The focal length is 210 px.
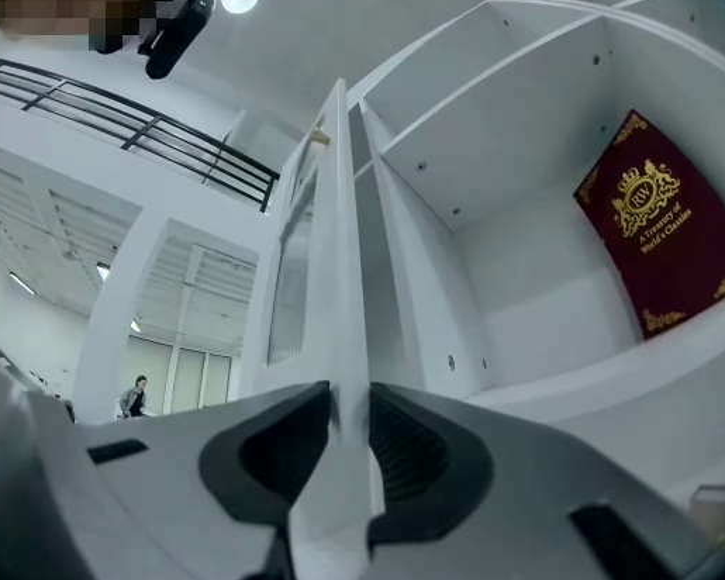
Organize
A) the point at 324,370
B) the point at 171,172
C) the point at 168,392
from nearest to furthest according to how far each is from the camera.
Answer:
1. the point at 324,370
2. the point at 171,172
3. the point at 168,392

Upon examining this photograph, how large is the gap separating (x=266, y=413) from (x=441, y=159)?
0.354 metres

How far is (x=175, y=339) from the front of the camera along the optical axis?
393.0 cm

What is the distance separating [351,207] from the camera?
6.29 inches

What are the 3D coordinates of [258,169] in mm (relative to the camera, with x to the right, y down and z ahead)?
(-1300, -1512, 2241)

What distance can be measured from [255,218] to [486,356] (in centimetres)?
204.9

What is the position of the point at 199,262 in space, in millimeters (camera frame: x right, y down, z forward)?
(-1722, -274, 1865)

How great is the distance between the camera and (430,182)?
31.4cm

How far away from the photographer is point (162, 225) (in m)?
1.154

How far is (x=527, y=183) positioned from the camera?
309 mm

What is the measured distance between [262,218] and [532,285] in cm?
207.9

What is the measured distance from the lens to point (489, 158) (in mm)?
271

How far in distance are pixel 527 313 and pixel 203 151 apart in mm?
3300

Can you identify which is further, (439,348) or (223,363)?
(223,363)

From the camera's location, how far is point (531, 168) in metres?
0.280

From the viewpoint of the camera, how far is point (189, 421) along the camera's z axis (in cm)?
5.1

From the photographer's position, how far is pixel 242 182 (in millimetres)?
2043

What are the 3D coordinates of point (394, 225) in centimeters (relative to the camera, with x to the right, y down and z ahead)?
(3.4, -6.7, 21.4)

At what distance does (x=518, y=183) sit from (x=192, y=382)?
753.6 cm

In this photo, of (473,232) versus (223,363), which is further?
(223,363)

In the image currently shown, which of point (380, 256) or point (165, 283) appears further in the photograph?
point (165, 283)

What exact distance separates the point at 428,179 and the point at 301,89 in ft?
14.217

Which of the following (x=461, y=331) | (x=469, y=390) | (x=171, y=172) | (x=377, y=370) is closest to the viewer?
(x=469, y=390)
